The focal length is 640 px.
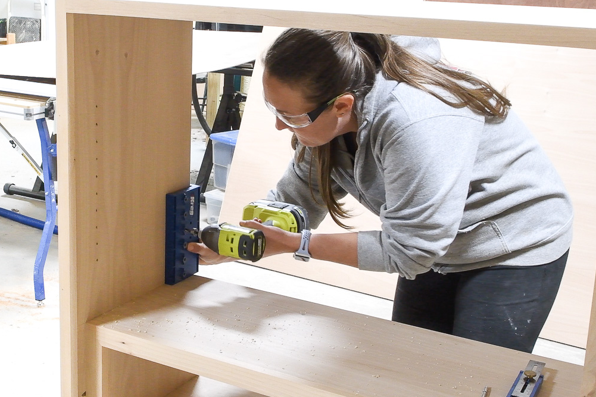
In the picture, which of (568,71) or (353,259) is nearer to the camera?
(353,259)

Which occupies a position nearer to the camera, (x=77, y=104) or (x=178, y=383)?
(x=77, y=104)

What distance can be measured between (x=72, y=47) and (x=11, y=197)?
9.69 ft

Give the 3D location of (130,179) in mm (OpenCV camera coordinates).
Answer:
(-277, -32, 1062)

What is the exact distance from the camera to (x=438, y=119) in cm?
105

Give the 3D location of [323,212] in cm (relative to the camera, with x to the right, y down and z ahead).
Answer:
(6, 3, 144)

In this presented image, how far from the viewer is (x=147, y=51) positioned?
1.05 metres

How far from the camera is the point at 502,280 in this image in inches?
49.0

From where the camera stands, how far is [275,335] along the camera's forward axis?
1015 millimetres

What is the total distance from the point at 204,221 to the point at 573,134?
5.83 feet

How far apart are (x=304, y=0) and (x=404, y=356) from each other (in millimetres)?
550

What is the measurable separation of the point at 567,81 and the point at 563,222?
133 cm

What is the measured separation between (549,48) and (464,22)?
1.98m

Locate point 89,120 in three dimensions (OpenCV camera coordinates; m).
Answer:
(-0.31, -0.12, 0.95)

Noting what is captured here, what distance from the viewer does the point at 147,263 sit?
1.15m

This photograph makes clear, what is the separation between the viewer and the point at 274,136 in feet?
9.66

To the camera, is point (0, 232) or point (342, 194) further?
point (0, 232)

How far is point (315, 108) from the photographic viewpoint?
44.5 inches

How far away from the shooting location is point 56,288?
8.34ft

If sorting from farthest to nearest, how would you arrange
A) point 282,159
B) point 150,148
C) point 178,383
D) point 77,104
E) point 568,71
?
point 282,159, point 568,71, point 178,383, point 150,148, point 77,104

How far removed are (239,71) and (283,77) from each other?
225 centimetres

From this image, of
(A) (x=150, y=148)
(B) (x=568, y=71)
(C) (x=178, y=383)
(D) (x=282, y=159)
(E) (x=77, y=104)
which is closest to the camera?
(E) (x=77, y=104)

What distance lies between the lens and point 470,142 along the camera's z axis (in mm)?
1067
